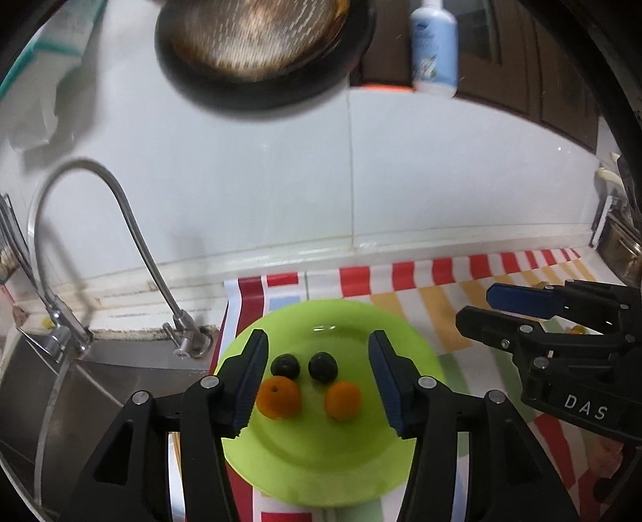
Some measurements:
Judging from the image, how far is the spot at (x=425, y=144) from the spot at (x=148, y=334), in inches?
18.0 inches

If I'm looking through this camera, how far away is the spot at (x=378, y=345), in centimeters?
10.4 centimeters

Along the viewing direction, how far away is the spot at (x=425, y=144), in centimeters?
24.7 centimeters

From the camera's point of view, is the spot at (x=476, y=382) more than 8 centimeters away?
yes

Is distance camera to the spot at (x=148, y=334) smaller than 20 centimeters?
no

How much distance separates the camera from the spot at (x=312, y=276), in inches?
12.7 inches

